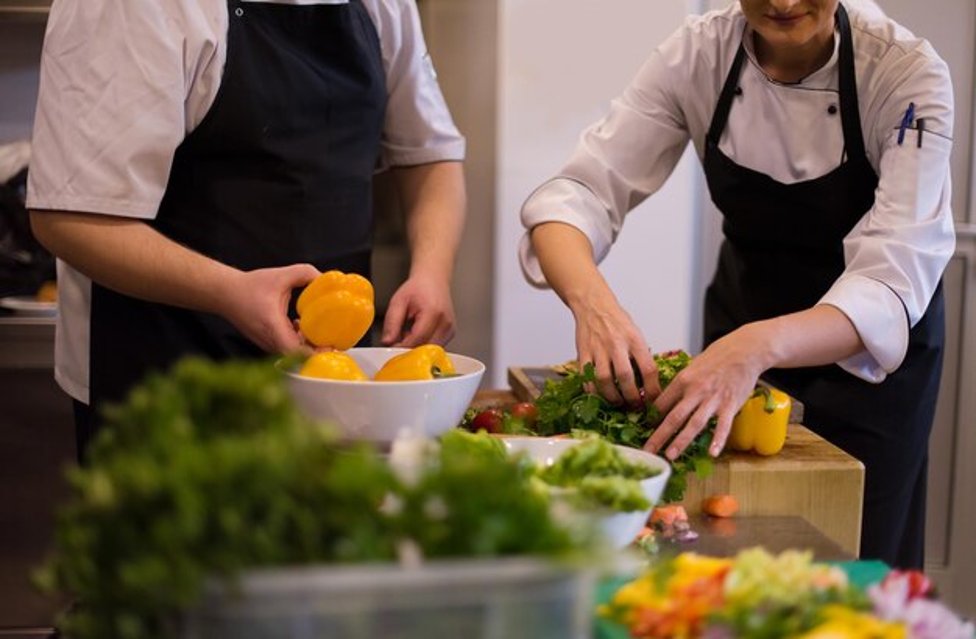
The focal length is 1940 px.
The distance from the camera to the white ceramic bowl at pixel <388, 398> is 8 feet.
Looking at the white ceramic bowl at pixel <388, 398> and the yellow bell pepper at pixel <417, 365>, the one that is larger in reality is the white ceramic bowl.
